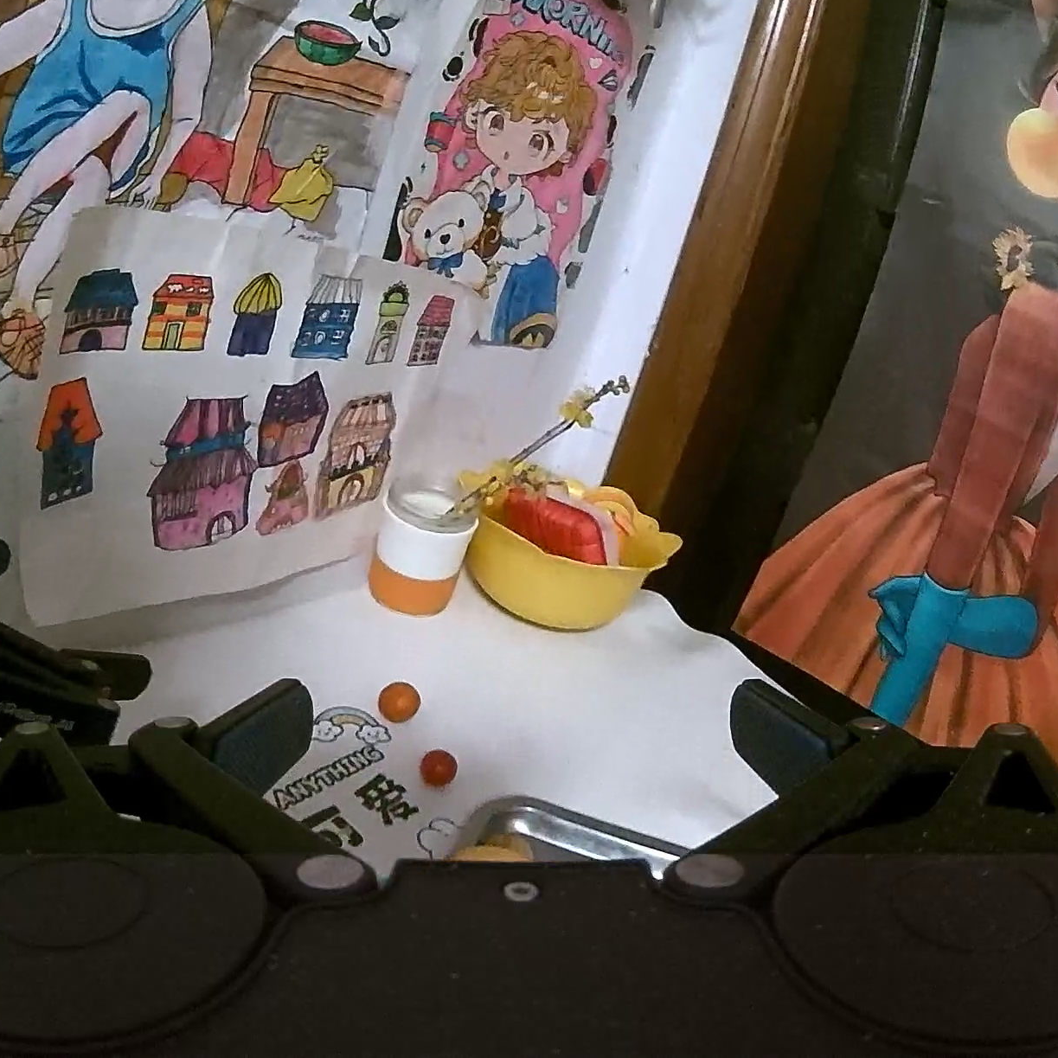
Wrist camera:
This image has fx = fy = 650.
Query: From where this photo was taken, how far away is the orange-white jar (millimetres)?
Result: 536
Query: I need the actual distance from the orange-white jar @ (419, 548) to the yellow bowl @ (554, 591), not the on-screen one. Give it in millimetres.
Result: 126
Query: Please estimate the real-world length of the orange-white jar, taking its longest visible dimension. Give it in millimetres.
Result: 121
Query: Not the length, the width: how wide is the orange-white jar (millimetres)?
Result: 77
